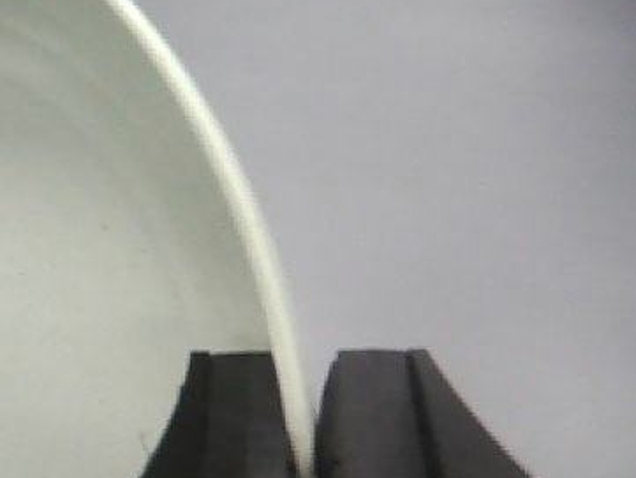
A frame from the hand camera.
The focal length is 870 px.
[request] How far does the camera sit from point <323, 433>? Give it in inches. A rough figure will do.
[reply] approx. 4in
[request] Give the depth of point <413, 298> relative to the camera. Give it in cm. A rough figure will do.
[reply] approx. 153cm
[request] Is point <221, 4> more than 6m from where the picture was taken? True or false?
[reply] false
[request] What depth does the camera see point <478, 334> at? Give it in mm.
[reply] approx. 1481mm
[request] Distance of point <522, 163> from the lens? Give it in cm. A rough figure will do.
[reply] approx. 190cm
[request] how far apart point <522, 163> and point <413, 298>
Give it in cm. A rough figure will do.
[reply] approx. 54cm
